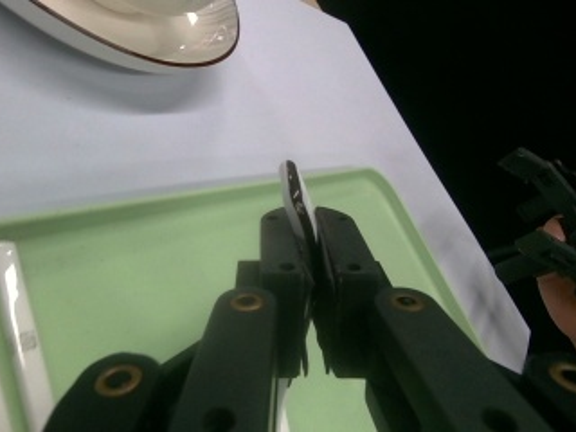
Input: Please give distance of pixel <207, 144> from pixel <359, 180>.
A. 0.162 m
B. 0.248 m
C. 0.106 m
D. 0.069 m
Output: A
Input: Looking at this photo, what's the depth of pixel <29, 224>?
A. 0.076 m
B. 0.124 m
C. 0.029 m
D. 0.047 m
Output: B
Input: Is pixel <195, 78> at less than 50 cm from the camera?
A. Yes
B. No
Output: A
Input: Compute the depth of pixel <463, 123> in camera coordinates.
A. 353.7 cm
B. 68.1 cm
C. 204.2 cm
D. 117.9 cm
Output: D
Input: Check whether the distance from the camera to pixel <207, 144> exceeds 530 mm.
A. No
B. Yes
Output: A
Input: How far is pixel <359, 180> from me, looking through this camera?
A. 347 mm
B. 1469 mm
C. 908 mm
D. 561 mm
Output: A
